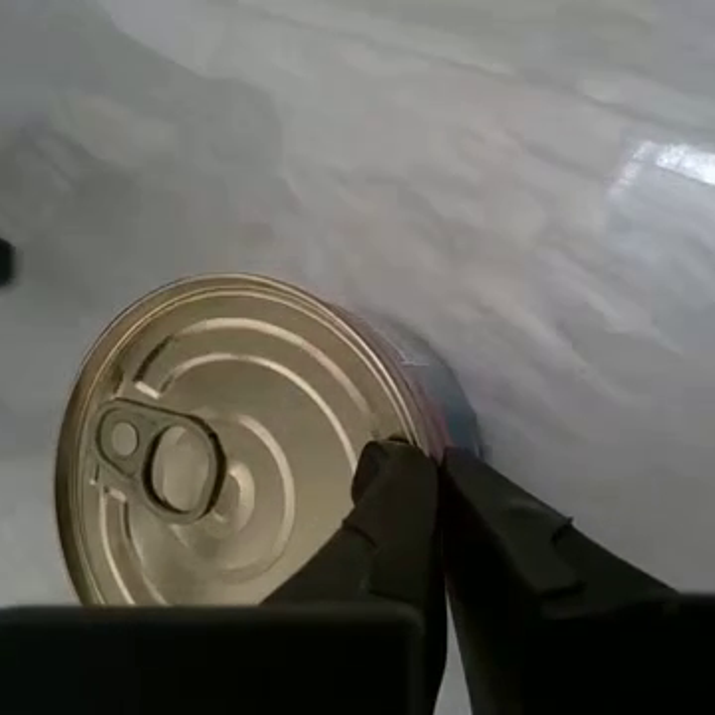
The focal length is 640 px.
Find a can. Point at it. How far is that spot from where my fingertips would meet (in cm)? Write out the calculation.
Where the fingertips would meet: at (437, 469), depth ≈ 10.9 cm
Can: at (243, 384), depth ≈ 12.2 cm
Ahead = object depth - fingertip depth = 12.2 - 10.9 = 1.3 cm
Right of the fingertips ≈ -3.6 cm
Down from the fingertips ≈ -1.4 cm
Total distance = sqrt(ahead^2 + right^2 + down^2) = sqrt(1.3^2 + (-3.6)^2 + (-1.4)^2) = 4.1 cm
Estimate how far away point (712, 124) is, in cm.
12.2
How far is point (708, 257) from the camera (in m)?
0.122
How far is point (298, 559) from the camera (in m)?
0.116
